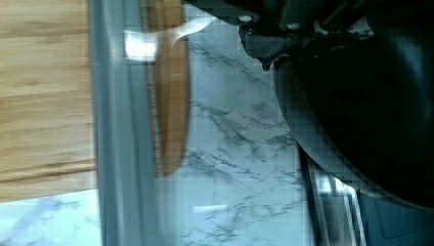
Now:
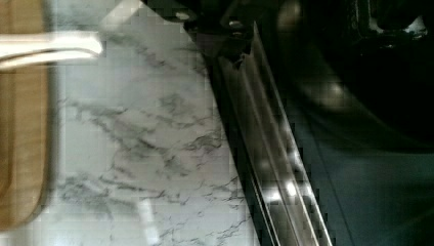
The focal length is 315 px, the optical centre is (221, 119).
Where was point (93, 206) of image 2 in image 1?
[205, 172]
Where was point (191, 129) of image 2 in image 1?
[272, 129]
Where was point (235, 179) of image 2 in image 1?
[300, 170]
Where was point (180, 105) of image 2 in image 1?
[266, 111]
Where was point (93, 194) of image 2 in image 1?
[206, 164]
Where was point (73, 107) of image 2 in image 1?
[198, 106]
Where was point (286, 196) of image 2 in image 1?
[334, 187]
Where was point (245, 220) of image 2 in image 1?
[303, 200]
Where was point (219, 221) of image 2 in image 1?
[284, 197]
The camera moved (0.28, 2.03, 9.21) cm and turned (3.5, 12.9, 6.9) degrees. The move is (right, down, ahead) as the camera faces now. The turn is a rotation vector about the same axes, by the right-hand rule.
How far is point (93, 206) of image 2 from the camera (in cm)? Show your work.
Same point in image 1: (205, 172)
Lens distortion: small
With the camera's turn undone = (205, 172) rotated by (-3.5, -12.9, -6.9) degrees = (139, 200)
Shift in x = 139 − 93 = 46 px
Pixels from centre = 139 − 221 = -82 px
Depth = (focal length × move right − pixels from centre × move ahead) / shift = (315 × 0.28 − (-82) × 9.21) / 46 = (88.2 − (-755.22)) / 46 = 843.42 / 46 = 18.3 cm
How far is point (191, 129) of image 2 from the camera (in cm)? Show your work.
Same point in image 1: (272, 129)
Lens distortion: small
With the camera's turn undone = (272, 129) rotated by (-3.5, -12.9, -6.9) degrees = (203, 146)
Shift in y = 146 − 129 = 17 px
Pixels from centre = 146 − 119 = 27 px
Depth = (focal length × move down − pixels from centre × move ahead) / shift = (315 × 2.03 − 27 × 9.21) / 17 = (639.45 − 248.67) / 17 = 390.78 / 17 = 23.0 cm
